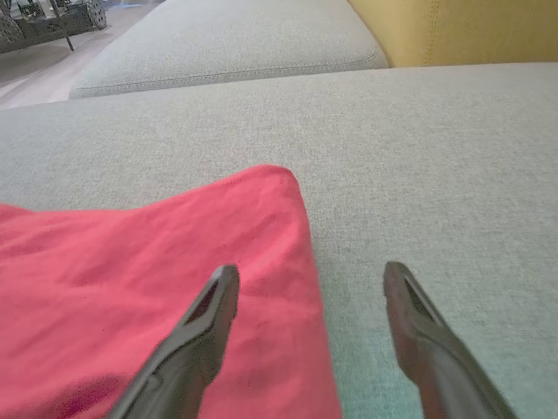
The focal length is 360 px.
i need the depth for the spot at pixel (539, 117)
278 millimetres.

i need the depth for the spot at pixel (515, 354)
139 millimetres.

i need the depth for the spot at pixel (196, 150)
281 millimetres.

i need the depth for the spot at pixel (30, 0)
2549 millimetres.

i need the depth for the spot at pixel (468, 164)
232 millimetres.

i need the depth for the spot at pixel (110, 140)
314 millimetres.

